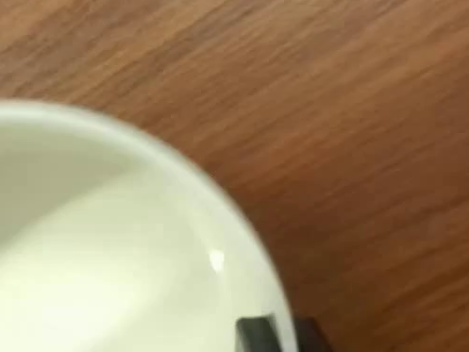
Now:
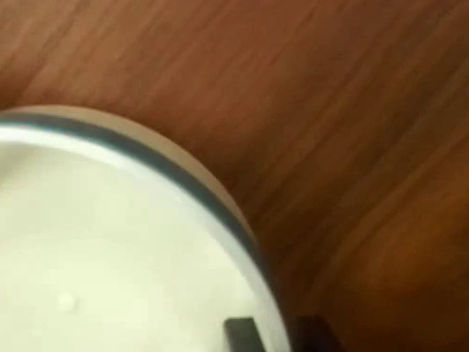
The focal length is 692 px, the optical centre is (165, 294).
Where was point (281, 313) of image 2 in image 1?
moved
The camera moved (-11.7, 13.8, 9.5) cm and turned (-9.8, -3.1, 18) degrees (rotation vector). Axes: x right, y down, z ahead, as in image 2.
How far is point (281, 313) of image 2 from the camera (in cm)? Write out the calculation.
Match in image 1: it moved, so can't triangulate
Depth: about 14.5 cm
